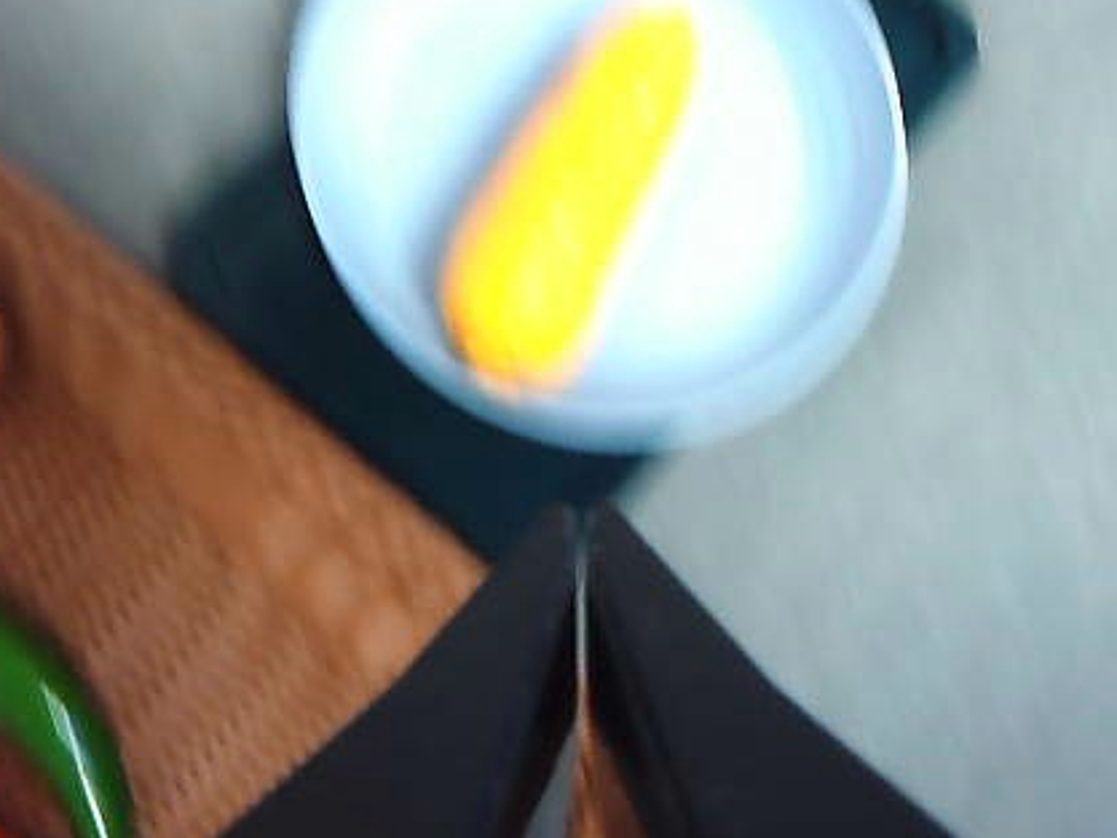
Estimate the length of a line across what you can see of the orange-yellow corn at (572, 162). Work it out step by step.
Actual size: about 13.5 cm
Opposite edges: (487, 377), (634, 9)
Apparent size = sqrt((634 - 487)^2 + (377 - 9)^2) = 396 px
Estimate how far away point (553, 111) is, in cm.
39.6
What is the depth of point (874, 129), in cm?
42.5
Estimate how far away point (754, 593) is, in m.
0.387
